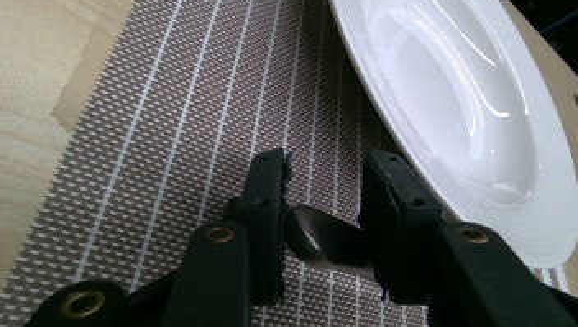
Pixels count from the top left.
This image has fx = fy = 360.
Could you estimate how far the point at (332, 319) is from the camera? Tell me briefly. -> About 12.1 cm from the camera.
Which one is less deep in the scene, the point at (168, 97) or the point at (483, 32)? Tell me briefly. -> Closer: the point at (168, 97)
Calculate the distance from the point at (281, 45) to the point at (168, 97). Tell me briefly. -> I get 6.2 cm.
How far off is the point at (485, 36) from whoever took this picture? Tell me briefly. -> I'd estimate 24.0 cm.
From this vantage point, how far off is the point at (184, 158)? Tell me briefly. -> Roughly 10.9 cm from the viewpoint.
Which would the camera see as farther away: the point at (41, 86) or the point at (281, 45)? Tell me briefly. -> Farther: the point at (281, 45)
